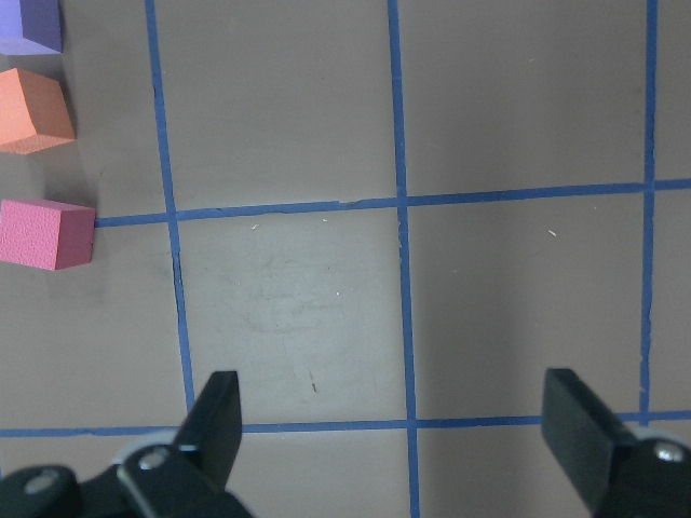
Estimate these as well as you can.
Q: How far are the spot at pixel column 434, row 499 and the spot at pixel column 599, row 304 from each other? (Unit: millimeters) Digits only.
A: 275
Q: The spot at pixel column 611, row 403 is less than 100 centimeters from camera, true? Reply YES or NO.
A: YES
